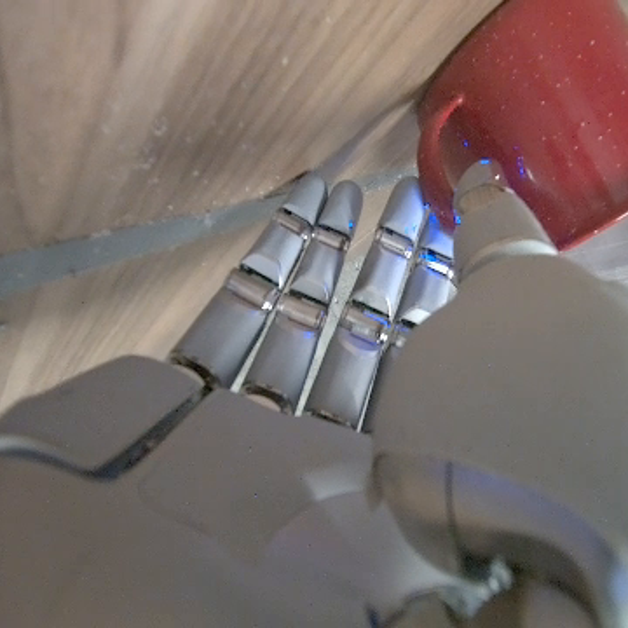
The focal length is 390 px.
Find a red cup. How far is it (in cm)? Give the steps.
Location: (548, 103)
Opposite edges: (471, 34), (610, 222)
Size in the image = √((610 - 471)² + (222 - 34)²) = 234 px
Real size ≈ 7.5 cm
Distance = focal length × real size / size in the image = 390 × 7.5 / 234 = 12.5 cm
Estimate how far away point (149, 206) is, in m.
0.104
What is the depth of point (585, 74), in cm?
12.4
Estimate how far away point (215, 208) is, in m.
0.131
